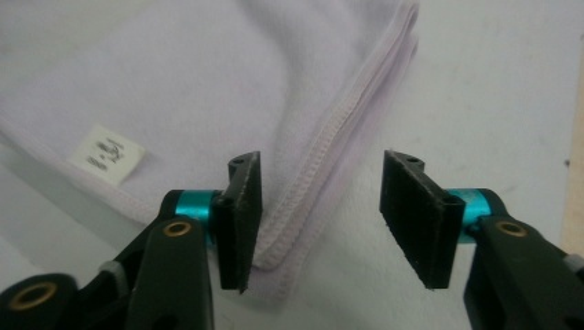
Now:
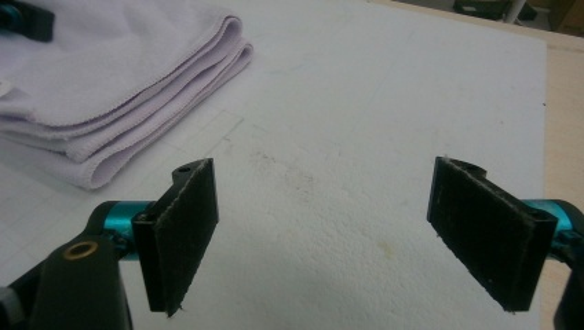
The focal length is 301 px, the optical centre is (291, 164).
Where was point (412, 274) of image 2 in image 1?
hidden
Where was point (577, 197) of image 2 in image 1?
out of view
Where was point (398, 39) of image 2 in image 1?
out of view
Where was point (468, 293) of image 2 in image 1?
hidden
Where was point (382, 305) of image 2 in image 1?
[388, 240]
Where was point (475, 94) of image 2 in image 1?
[502, 29]
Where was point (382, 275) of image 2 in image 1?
hidden
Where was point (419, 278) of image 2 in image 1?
hidden
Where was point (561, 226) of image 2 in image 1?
on the gripper
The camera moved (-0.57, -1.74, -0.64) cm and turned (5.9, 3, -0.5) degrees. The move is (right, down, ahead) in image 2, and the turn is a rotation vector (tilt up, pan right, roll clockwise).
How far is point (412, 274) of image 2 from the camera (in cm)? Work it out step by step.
Same point in image 1: hidden, so can't triangulate
Estimated depth ~ 14.8 cm
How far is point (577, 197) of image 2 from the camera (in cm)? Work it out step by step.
Same point in image 1: out of view, so can't triangulate
Estimated depth ~ 19.8 cm
